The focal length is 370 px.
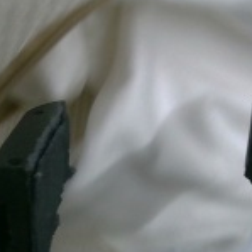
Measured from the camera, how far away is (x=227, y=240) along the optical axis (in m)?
0.172

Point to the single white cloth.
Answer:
[208,114]

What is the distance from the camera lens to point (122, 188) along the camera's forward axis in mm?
142

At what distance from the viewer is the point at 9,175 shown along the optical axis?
7.2 cm

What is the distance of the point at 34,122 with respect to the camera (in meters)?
0.090

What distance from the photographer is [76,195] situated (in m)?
0.137

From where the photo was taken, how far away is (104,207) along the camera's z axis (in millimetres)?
140
